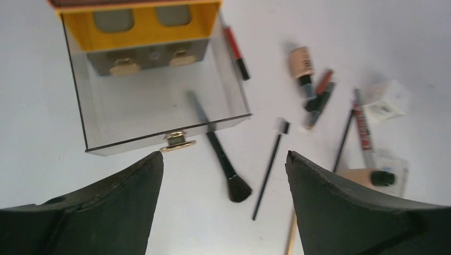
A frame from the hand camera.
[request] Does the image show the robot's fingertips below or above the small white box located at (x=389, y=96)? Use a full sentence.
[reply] The robot's fingertips appear below the small white box located at (x=389, y=96) in the image.
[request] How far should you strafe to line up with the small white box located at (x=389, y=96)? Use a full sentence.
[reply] The left/right displacement of the small white box located at (x=389, y=96) relative to the tool tip is 304 millimetres right.
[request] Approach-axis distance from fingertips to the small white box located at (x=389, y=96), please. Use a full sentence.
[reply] Moving straight along its axis, the tool tip reaches the level of the small white box located at (x=389, y=96) after 231 millimetres.
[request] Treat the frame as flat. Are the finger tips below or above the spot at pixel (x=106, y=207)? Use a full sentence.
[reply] The finger tips appear above the spot at pixel (x=106, y=207) in the frame.
